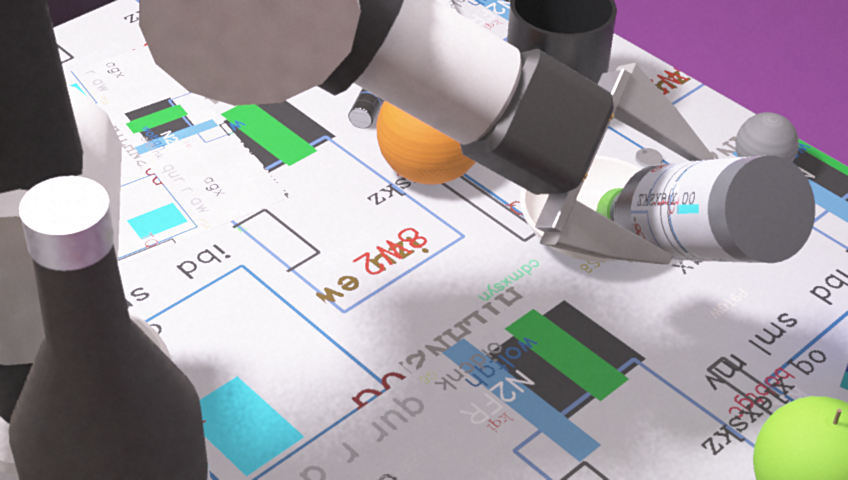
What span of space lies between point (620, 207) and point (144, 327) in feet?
0.918

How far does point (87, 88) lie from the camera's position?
1.027m

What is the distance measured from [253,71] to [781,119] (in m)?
0.448

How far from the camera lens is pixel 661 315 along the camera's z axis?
34.41 inches

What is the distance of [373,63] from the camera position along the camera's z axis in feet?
2.190

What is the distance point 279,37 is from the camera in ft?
2.081

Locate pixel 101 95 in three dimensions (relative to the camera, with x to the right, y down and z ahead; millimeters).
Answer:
(-235, -105, 1021)

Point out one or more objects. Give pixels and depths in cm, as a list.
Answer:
- bottle (718,209): 68.0 cm

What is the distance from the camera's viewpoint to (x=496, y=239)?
0.921m

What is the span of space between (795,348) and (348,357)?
0.896ft

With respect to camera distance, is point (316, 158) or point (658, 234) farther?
point (316, 158)

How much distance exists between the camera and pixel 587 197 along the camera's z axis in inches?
37.29

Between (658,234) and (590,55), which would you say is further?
(590,55)

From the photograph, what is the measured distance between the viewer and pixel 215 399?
81.3cm

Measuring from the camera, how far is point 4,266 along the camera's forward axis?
64.4 cm

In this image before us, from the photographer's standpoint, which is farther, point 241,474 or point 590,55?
point 590,55

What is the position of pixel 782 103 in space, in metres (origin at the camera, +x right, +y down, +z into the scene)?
(0.617, -0.235, 2.410)

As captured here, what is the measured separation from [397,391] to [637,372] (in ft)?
0.475
